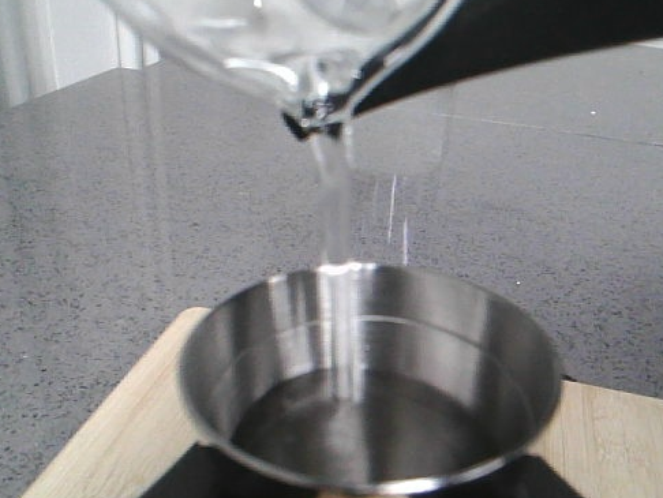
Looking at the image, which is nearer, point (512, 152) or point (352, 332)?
point (352, 332)

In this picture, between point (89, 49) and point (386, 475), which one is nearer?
point (386, 475)

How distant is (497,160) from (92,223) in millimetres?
360

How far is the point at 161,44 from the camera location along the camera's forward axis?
0.08 meters

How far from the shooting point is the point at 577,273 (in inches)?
17.24

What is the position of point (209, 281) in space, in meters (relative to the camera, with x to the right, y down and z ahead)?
(-0.072, 0.019, 0.404)

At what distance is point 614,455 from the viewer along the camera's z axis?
10.54 inches

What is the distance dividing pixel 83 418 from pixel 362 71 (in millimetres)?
258

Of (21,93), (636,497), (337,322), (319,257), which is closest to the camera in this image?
(337,322)

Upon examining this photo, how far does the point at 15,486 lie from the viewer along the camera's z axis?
0.27 metres

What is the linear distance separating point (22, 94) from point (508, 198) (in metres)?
0.49

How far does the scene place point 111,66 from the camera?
0.81 m

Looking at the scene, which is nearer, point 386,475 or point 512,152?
point 386,475

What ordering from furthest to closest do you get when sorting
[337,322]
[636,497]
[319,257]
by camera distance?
1. [319,257]
2. [636,497]
3. [337,322]

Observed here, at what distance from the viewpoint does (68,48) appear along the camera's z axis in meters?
0.74

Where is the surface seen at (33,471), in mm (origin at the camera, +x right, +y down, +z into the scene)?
(-116, 87, 271)

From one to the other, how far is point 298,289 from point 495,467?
4.0 cm

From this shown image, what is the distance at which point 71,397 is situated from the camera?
1.014ft

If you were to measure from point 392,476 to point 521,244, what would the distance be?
1.303 ft

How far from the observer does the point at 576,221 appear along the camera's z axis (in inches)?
20.19

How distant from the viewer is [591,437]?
276 millimetres

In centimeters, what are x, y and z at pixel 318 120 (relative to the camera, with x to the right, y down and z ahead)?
(-0.2, -1.7, 8.8)
